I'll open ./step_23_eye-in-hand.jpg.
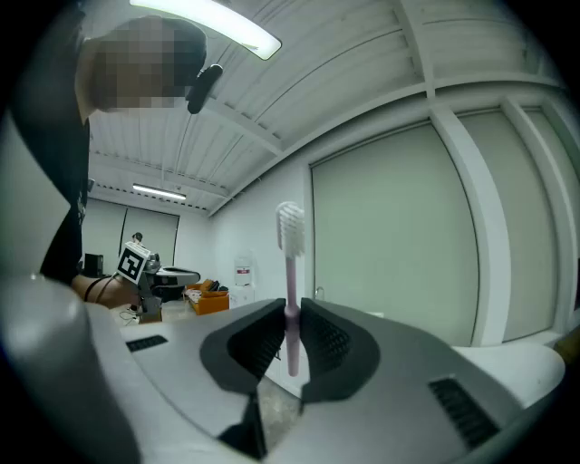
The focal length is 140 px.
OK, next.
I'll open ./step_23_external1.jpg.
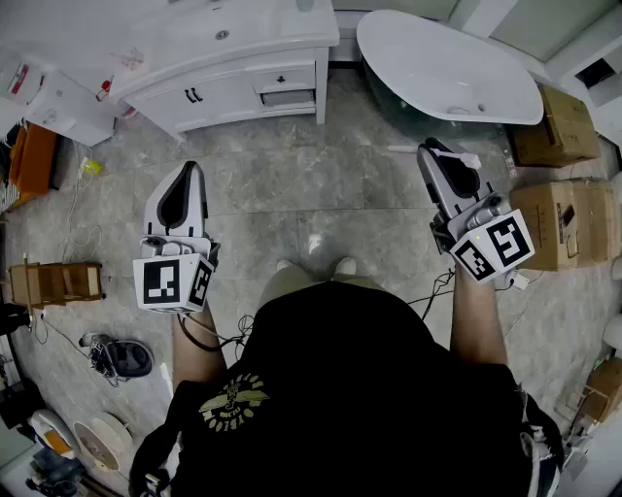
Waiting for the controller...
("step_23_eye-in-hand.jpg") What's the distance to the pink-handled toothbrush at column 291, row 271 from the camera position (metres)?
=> 0.10 m
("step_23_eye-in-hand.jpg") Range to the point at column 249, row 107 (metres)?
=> 1.19 m
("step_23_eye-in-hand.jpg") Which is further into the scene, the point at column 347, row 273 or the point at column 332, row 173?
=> The point at column 332, row 173
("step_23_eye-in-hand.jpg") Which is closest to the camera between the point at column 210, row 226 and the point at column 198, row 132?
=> The point at column 198, row 132
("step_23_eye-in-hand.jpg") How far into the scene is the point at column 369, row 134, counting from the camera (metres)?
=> 1.20 m
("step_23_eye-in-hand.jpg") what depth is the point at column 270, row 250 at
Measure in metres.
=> 1.87 m
